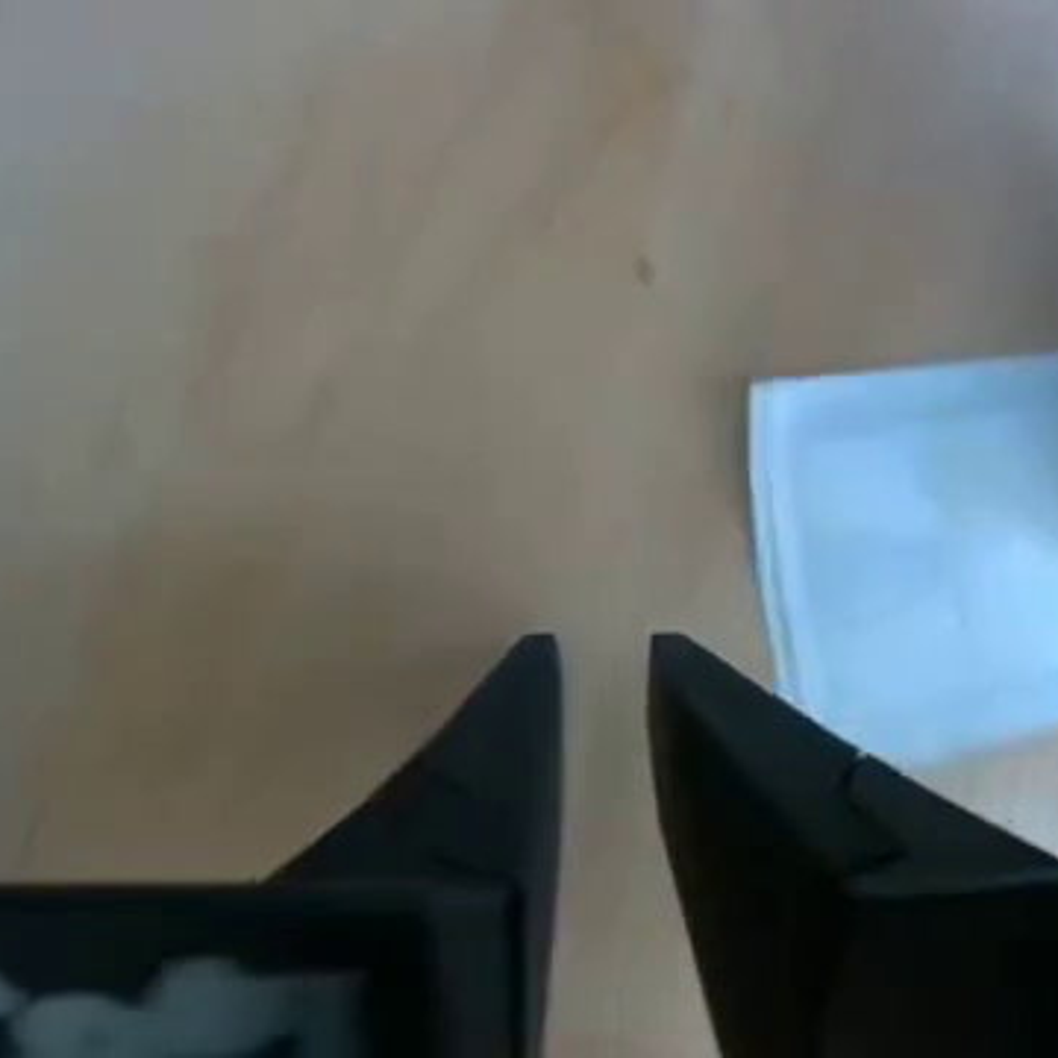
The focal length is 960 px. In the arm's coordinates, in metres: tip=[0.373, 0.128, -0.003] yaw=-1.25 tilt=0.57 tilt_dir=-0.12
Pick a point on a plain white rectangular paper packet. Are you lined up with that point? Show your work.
Plain white rectangular paper packet: at (985, 618)
Going straight down, the gripper lands at: (605, 689)
Offset right in the image ≈ 0.059 m
Offset up in the image ≈ 0.009 m
Image right, in the arm's axes = (cos(yaw), sin(yaw)) = (cos(-1.25), sin(-1.25)) = (0.315, -0.949)
Image up, in the arm's axes = (-sin(yaw), cos(yaw)) = (0.949, 0.315)
Move = offset right * image right + offset up * image up = 0.059 * (0.315, -0.949) + 0.009 * (0.949, 0.315) = (0.027, -0.053) m
Goal = tip + move = (0.373, 0.128) + (0.027, -0.053) = (0.400, 0.075) m
Distance to move = sqrt(0.027^2 + (-0.053)^2) = 0.059 m
Lined up (within 0.02 m)? 0.059 >= 0.02, so no
